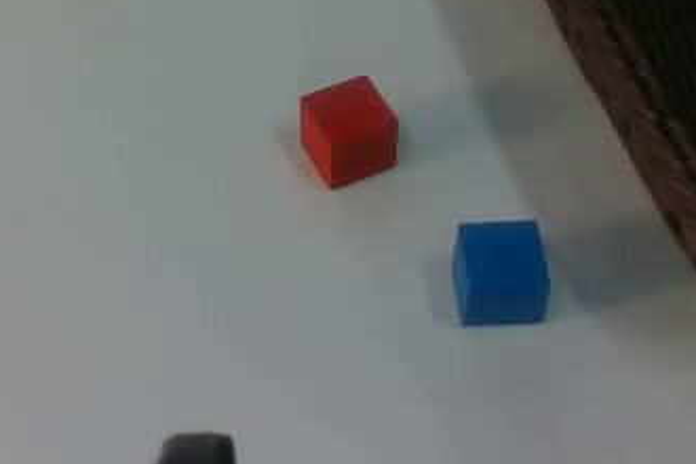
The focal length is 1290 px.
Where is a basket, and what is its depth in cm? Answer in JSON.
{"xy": [602, 41], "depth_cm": 47.0}
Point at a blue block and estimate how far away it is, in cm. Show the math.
Location: (500, 273)
Opposite edges: (500, 222), (500, 325)
Span in the image = 325 - 222 = 103 px
Real span ≈ 3.7 cm
Depth = focal length · real span / span in the image = 1290 · 3.7 / 103 = 46.3 cm
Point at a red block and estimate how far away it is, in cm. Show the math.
Location: (349, 133)
Opposite edges: (333, 85), (364, 179)
Span in the image = √((364 - 333)² + (179 - 85)²) = 99 px
Real span ≈ 3.9 cm
Depth = focal length · real span / span in the image = 1290 · 3.9 / 99 = 50.8 cm
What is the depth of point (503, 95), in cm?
54.4
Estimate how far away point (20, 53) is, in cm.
56.5
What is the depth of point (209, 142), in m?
0.530
